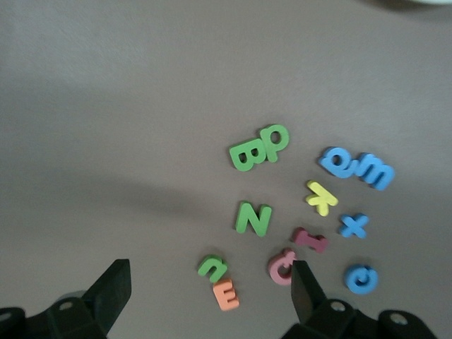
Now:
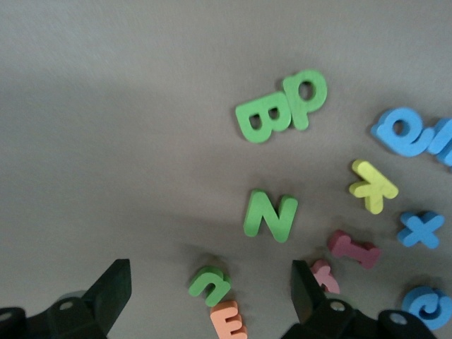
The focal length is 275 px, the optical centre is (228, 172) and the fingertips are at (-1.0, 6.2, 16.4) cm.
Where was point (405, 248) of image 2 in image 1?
[344, 238]
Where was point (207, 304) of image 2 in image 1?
[210, 280]
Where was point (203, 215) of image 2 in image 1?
[207, 219]
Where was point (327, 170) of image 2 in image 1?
[291, 187]
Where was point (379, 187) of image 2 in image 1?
[325, 198]
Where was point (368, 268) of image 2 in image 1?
[320, 253]
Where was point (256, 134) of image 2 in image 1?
[243, 165]
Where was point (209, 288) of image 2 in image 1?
[212, 270]
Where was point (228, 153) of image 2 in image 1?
[224, 177]
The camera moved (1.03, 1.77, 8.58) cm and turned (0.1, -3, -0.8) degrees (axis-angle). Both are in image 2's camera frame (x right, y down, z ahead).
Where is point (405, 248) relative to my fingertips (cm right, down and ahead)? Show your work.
In image 1: (344, 238)
Lens distortion: small
With the camera's turn undone = (344, 238) rotated by (-0.1, 3, 0.8) degrees = (360, 242)
Parallax in x = 360 - 405 = -45 px
Pixels from centre = 360 - 228 = 132 px
Depth = (focal length * move right - pixels from centre * move ahead) / parallax = (275 * 1.03 - 132 * 8.58) / (-45) = (283.25 - 1132.56) / (-45) = -849.31 / (-45) = 18.9 cm
Right of the camera = (x - centre x) * depth / focal length = (405 - 228) * 18.9 / 275 = 12.2 cm
Down from the camera = (y - centre y) * depth / focal length = (248 - 172) * 18.9 / 275 = 5.2 cm
Offset = (right, down, depth) - fingertips = (12.2, 5.2, 18.9) - (-1.0, 6.2, 16.4) = (13.2, -1.0, 2.5) cm
Between the fingers? no
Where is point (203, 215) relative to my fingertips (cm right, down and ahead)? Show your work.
In image 1: (207, 219)
Lens distortion: small
With the camera's turn undone = (207, 219) rotated by (-0.1, 3, 0.8) degrees = (221, 219)
Parallax in x = 221 - 203 = 18 px
Pixels from centre = 221 - 228 = -7 px
Depth = (focal length * move right - pixels from centre * move ahead) / parallax = (275 * 1.03 - (-7) * 8.58) / 18 = (283.25 - (-60.06)) / 18 = 343.31 / 18 = 19.1 cm
Right of the camera = (x - centre x) * depth / focal length = (203 - 228) * 19.1 / 275 = -1.7 cm
Down from the camera = (y - centre y) * depth / focal length = (215 - 172) * 19.1 / 275 = 3.0 cm
Offset = (right, down, depth) - fingertips = (-1.7, 3.0, 19.1) - (-1.0, 6.2, 16.4) = (-0.7, -3.2, 2.7) cm
Between the fingers? no
